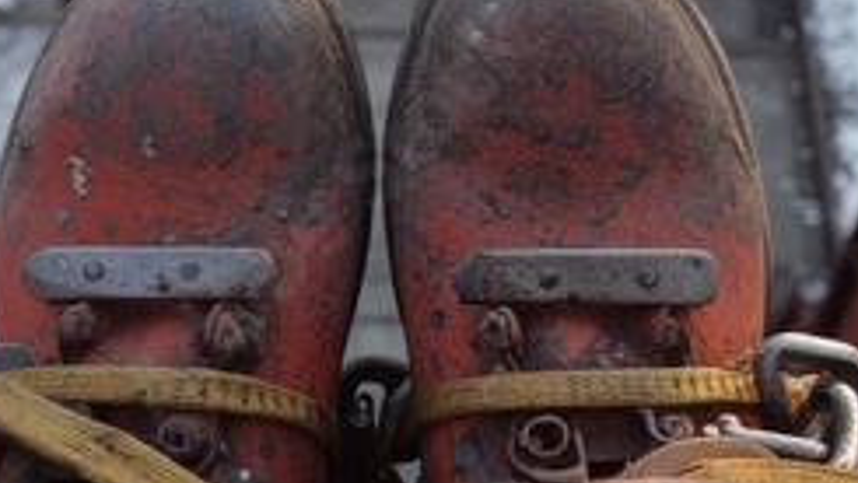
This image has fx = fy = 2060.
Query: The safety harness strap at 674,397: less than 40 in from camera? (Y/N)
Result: Y
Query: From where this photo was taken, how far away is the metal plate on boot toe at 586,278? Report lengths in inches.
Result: about 23.9 in
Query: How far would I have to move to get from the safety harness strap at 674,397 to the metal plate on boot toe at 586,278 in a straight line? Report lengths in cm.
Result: about 5.5 cm
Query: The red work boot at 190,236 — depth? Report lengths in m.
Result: about 0.637 m
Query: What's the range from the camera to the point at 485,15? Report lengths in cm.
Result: about 66.2 cm
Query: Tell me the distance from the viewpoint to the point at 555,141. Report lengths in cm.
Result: about 65.0 cm
